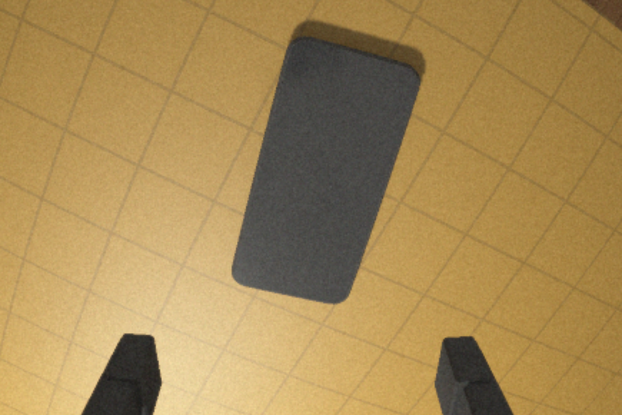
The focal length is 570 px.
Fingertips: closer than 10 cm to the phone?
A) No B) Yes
A
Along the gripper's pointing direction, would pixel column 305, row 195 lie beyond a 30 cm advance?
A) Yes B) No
B
